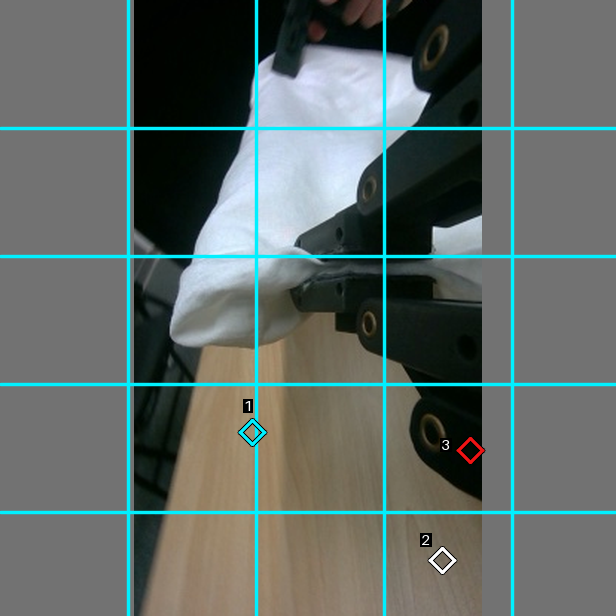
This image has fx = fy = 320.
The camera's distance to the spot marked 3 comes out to 0.049 metres.
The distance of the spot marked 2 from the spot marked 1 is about 0.153 metres.
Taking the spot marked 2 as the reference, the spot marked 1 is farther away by 0.108 metres.
